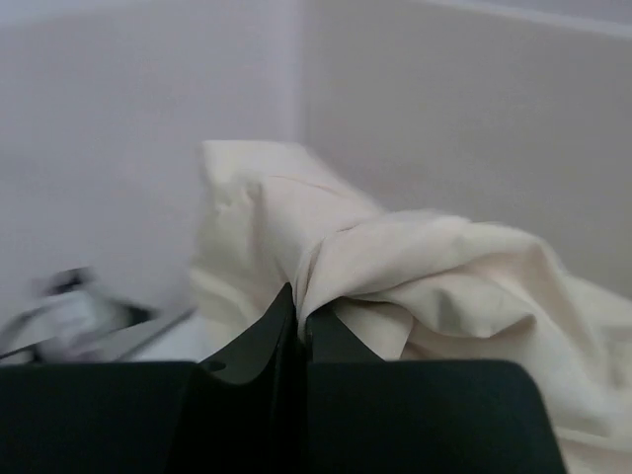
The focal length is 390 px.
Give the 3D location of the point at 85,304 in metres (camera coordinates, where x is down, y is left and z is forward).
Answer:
(0.051, 0.184, 0.305)

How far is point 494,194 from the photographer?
1.809 feet

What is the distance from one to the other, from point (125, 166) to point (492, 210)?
555mm

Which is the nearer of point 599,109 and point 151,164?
point 599,109

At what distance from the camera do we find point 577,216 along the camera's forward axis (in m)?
0.478

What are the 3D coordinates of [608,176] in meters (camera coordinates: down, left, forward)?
(-0.072, -0.325, 0.429)

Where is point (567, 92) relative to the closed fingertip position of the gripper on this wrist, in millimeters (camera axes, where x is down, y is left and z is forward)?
(-181, -277, 269)

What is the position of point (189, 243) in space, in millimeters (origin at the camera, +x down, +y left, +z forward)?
(6, 253, 762)

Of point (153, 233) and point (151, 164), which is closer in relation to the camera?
point (151, 164)

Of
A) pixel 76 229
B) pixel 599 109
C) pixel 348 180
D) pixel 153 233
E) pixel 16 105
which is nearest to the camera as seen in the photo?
pixel 599 109

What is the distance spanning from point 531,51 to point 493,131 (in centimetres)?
10.5

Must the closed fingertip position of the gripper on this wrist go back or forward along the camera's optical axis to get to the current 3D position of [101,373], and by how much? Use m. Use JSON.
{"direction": "back", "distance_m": 0.115}

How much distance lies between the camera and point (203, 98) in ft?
2.055

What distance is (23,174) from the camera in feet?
1.627

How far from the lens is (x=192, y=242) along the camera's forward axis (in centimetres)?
76.8

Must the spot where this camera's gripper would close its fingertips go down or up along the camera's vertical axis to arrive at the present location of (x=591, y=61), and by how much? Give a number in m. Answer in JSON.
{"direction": "up", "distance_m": 0.201}

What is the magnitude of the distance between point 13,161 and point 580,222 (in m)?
0.713

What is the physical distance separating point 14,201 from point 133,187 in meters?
0.158

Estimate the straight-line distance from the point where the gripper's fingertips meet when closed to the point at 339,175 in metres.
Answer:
0.680

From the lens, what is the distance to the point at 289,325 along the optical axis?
10.1cm

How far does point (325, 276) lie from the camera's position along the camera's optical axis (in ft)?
0.421

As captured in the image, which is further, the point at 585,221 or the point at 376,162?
the point at 376,162

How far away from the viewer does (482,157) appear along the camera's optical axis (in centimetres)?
53.6

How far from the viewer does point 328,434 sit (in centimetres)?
3.0

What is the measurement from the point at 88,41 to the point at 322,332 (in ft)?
1.782

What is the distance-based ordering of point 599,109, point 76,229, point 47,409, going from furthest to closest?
point 76,229, point 599,109, point 47,409

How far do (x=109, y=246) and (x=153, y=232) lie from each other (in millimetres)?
77
